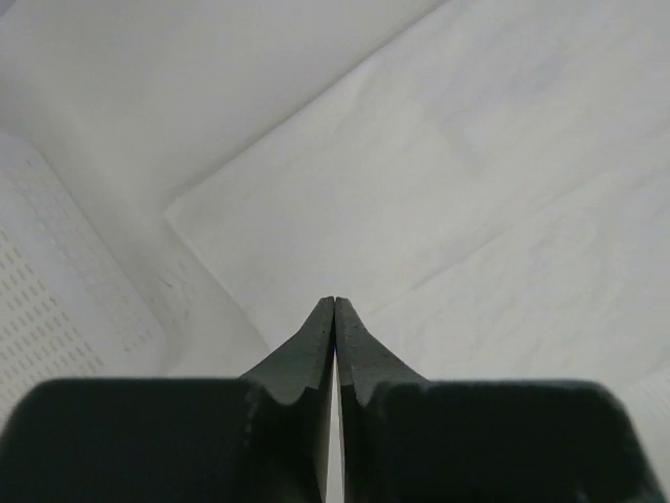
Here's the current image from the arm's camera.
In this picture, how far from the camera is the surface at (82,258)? 32.9 cm
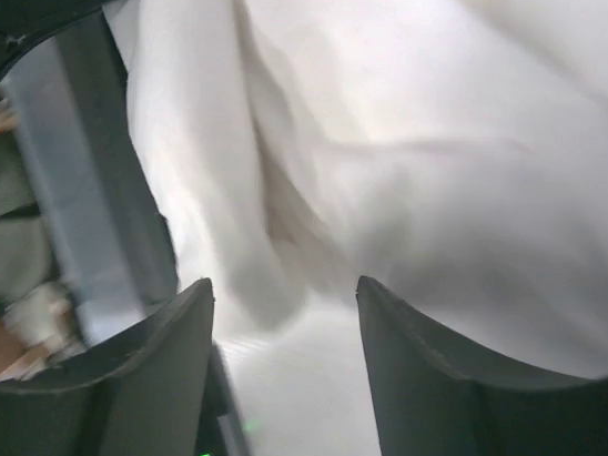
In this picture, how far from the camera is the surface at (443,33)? 11.6 cm
